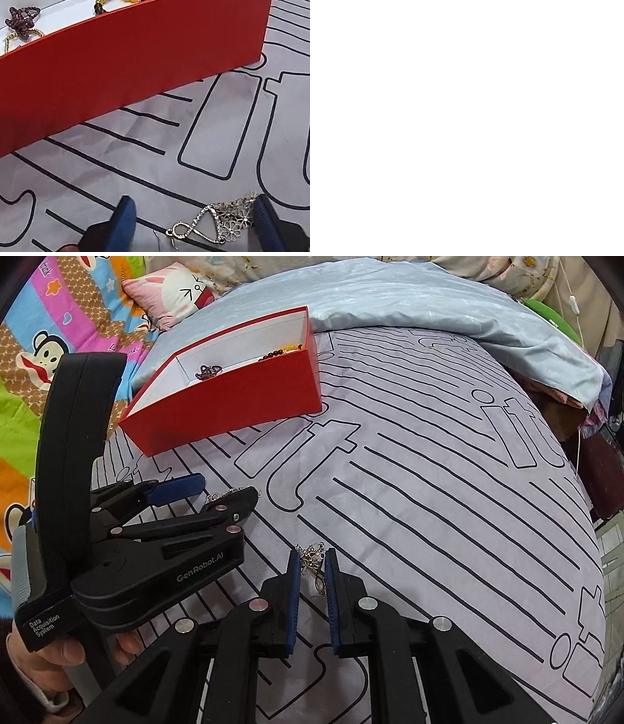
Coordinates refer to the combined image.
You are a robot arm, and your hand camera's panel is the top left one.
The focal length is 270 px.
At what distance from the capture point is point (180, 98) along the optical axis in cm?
15.9

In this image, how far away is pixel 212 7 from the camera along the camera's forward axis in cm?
12.3

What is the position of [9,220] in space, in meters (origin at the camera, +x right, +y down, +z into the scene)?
(-0.086, 0.053, 0.130)

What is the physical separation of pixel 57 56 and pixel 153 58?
0.050 meters

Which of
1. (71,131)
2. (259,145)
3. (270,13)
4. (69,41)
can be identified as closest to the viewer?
(69,41)

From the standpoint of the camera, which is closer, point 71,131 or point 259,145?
point 259,145

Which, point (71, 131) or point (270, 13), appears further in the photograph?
point (270, 13)

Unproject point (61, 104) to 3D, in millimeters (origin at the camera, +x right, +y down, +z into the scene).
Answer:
(-52, -12, 141)

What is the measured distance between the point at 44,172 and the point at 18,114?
0.036 m

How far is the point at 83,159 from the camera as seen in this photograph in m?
0.145

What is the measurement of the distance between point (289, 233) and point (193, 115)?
8.8cm

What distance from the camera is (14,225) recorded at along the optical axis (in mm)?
128

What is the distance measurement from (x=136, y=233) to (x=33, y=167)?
0.074 meters

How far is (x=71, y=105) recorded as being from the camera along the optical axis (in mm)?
145

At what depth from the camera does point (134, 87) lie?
15.2 centimetres

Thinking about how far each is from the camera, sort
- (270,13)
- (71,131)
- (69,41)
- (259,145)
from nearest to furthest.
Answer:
(69,41)
(259,145)
(71,131)
(270,13)

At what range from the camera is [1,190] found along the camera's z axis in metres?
0.140

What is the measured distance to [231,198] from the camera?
123 mm

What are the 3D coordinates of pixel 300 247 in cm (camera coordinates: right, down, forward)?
(4.7, 4.1, 7.1)

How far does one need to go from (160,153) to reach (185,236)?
46mm

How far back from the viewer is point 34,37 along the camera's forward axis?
224 millimetres
